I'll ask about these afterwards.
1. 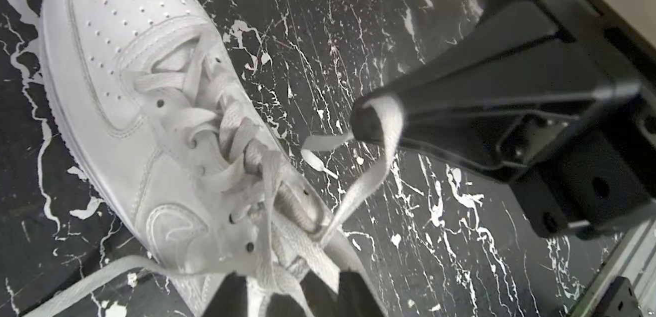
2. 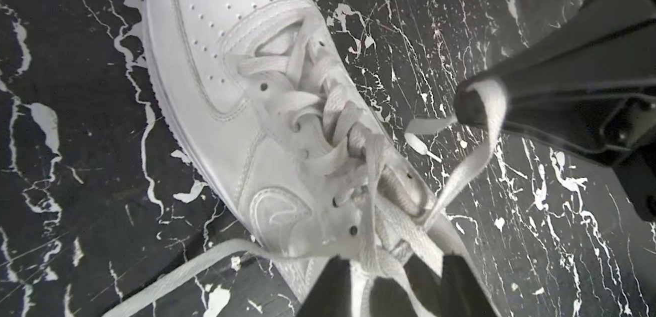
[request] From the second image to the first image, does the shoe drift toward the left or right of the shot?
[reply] left
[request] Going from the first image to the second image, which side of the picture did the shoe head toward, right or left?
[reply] right
